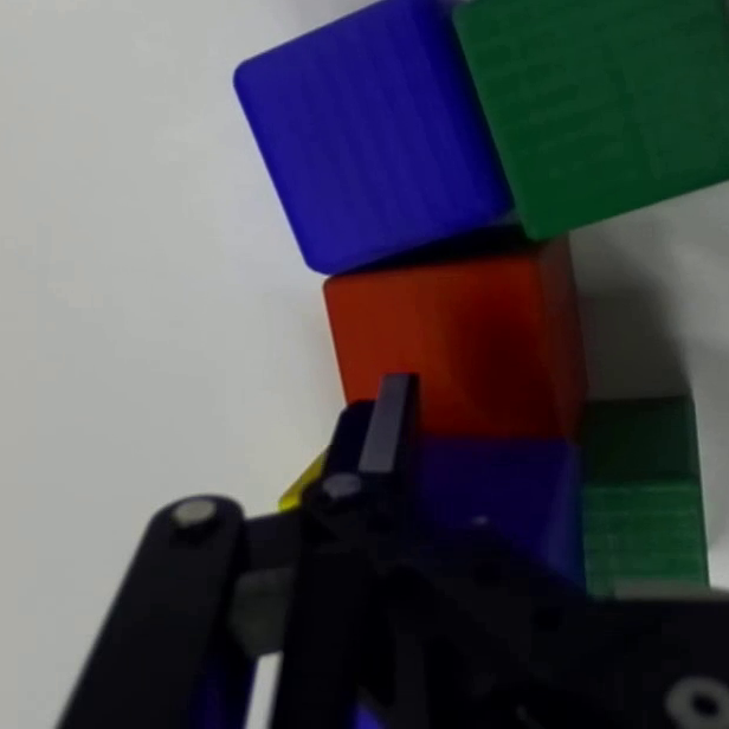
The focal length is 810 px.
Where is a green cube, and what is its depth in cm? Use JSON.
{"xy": [640, 466], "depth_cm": 18.3}
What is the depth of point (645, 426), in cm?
20.5
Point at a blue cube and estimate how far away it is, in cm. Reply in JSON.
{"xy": [356, 97], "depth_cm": 16.9}
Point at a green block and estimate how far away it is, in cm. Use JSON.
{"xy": [604, 58], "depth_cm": 15.6}
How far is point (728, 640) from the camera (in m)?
0.080
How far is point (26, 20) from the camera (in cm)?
23.6
